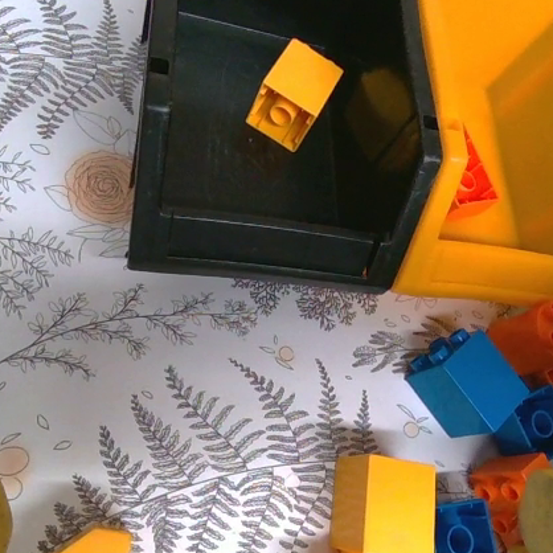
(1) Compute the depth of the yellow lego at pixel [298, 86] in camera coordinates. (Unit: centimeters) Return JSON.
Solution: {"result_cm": 25.6}
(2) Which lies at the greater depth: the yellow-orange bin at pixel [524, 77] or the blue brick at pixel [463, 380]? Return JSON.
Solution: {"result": "yellow-orange bin"}
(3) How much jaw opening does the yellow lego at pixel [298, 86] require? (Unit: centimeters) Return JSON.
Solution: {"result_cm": 3.2}
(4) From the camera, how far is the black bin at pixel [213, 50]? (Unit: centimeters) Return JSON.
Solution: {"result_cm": 28.8}
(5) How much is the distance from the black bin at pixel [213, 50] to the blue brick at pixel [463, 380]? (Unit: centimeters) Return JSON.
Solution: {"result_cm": 22.0}
